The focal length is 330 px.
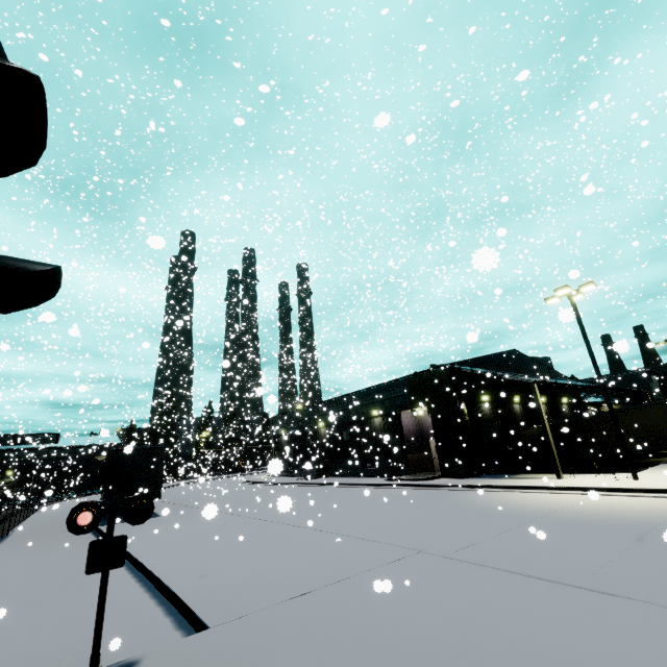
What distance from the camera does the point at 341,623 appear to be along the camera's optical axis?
5.05m

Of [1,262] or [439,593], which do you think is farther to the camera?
[439,593]

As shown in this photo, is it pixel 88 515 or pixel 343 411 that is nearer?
pixel 88 515

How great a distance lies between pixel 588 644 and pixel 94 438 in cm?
8555

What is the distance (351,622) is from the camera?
16.6 ft

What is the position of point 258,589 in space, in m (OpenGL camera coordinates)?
(-1.49, -5.12, -6.68)

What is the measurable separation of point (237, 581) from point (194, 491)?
3386cm

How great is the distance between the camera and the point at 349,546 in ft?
29.8

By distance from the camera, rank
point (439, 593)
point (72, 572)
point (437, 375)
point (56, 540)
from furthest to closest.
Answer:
point (437, 375) → point (56, 540) → point (72, 572) → point (439, 593)

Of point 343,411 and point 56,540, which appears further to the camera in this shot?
point 343,411

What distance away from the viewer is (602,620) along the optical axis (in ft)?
14.8

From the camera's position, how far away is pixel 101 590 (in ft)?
15.3

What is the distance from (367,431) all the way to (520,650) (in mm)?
27656

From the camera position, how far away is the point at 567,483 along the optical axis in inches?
653

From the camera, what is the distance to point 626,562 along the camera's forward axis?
23.2 feet

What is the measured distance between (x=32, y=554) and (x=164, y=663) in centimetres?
1294

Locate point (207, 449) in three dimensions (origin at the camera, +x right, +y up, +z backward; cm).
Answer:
(-2674, -2474, -7100)

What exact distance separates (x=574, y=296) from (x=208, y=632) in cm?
2211

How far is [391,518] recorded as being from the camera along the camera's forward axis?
1347 cm

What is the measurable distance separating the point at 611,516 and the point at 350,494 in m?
14.4

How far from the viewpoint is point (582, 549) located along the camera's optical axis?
8039 mm

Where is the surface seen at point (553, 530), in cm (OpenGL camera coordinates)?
(646, -579, -977)

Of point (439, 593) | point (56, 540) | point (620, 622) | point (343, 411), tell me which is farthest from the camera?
point (343, 411)
